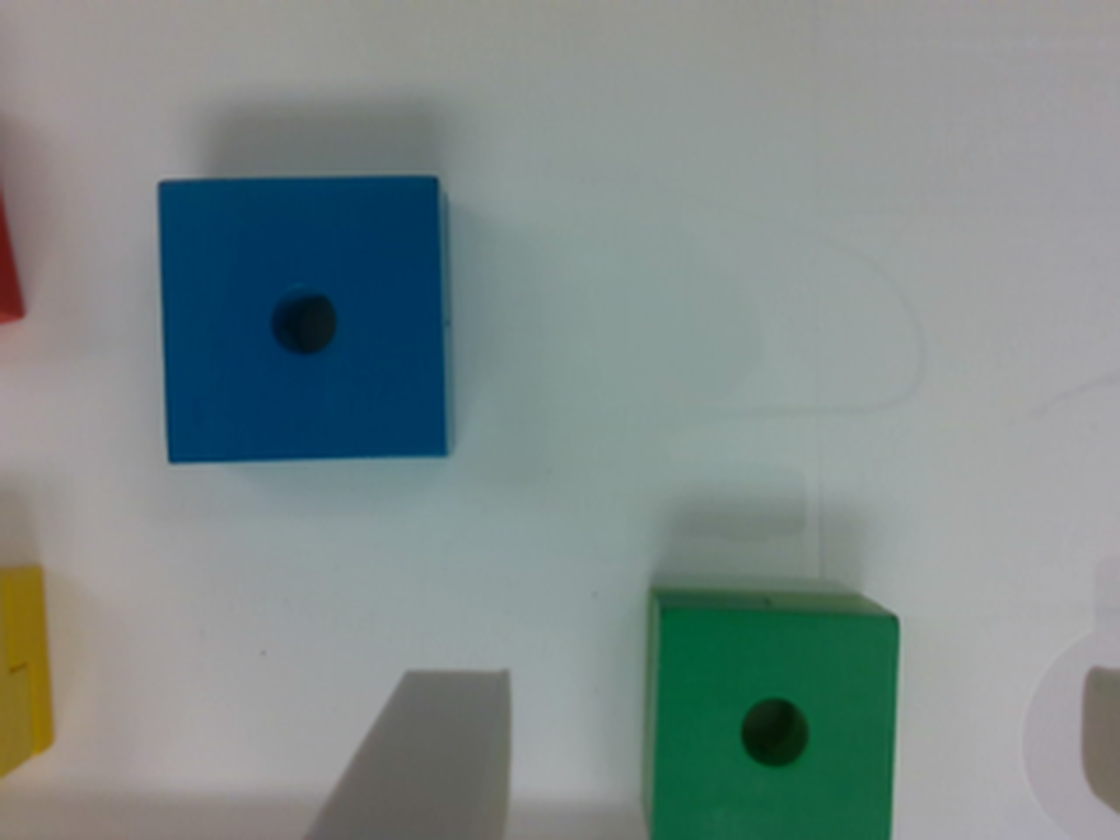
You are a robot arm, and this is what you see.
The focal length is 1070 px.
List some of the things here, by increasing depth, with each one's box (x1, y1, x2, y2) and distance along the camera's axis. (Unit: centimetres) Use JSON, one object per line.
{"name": "yellow block", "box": [0, 567, 52, 777], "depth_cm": 28.1}
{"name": "blue cube", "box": [158, 178, 452, 462], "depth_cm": 28.3}
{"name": "green cube", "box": [648, 592, 900, 840], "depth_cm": 28.7}
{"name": "red block", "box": [0, 200, 24, 322], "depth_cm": 28.8}

